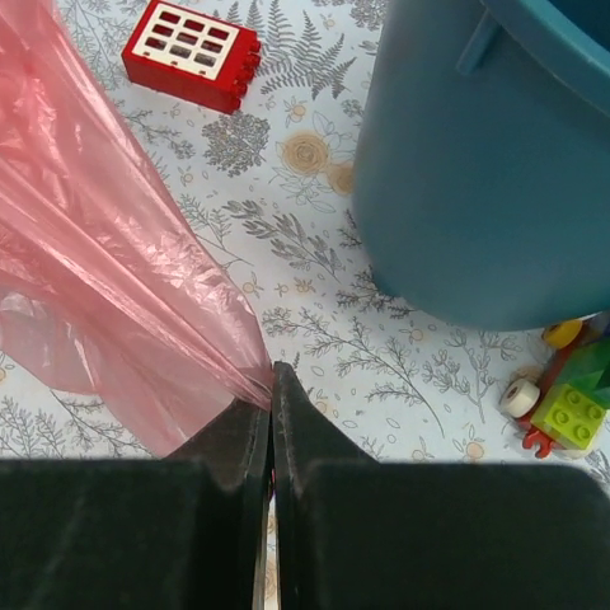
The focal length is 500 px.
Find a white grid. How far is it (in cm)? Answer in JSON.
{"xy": [188, 50], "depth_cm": 40.6}
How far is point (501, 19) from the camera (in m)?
0.133
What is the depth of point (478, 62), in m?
0.156
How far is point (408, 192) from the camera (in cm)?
25.6
